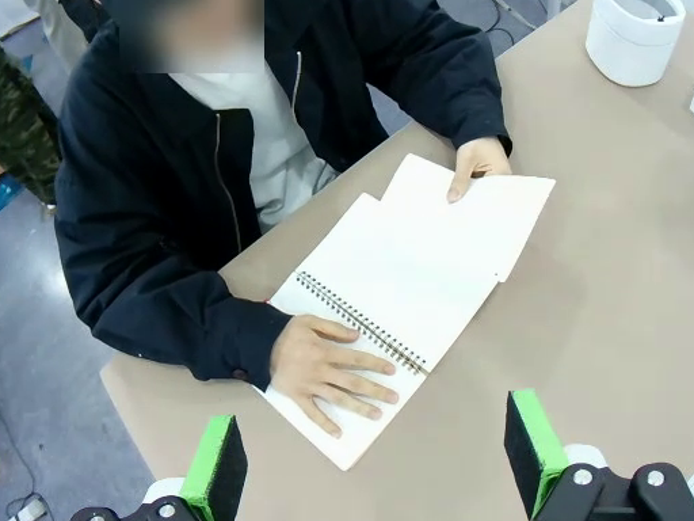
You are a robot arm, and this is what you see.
* **front-most of pixel x=564, y=41, the notebook at pixel x=370, y=308:** the notebook at pixel x=370, y=308
* **the paper at pixel x=481, y=210 distance from viewpoint:** 54.3 centimeters
* **spatial distance pixel x=424, y=376 to the notebook at pixel x=370, y=308:** 10.3 centimeters
